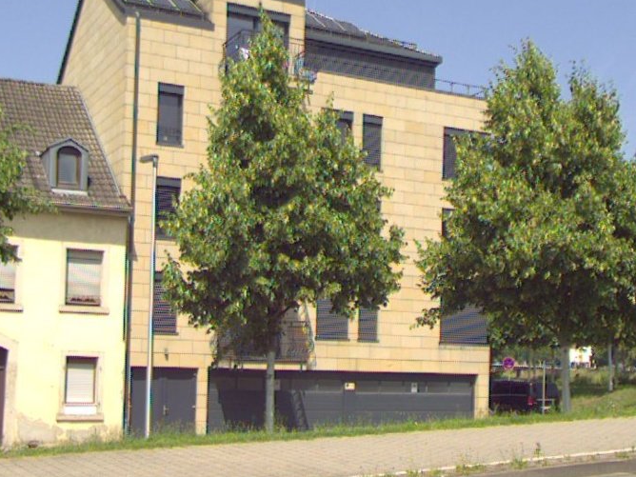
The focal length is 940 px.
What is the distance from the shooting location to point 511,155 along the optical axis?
2095 cm

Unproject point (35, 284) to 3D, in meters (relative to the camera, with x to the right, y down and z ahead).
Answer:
(-7.73, 1.20, 25.13)

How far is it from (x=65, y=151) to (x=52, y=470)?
65.1ft

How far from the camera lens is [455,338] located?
3208 centimetres

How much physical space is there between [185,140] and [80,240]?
4396 mm

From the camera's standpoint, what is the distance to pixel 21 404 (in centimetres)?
2464

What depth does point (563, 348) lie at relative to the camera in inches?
819

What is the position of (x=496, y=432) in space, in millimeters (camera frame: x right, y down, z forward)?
(2427, 2566, 12902)

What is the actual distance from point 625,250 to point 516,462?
10593mm

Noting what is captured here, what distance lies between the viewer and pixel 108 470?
9.17 meters

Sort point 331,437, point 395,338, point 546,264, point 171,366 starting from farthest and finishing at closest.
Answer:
1. point 395,338
2. point 171,366
3. point 546,264
4. point 331,437

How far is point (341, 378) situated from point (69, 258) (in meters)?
9.54

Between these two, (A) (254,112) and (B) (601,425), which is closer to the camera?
(B) (601,425)

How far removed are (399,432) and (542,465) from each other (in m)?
2.48

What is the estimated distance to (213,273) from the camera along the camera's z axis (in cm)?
1573

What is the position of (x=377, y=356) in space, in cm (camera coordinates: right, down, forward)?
(189, 370, 3054)

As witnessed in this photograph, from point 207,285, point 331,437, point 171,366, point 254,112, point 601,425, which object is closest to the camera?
point 331,437

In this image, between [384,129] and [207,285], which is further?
[384,129]

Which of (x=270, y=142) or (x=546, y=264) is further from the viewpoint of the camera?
(x=546, y=264)

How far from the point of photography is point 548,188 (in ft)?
63.5

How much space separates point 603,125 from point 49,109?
691 inches

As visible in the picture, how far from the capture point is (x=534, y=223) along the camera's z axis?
59.7ft

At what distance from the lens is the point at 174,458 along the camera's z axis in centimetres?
1015
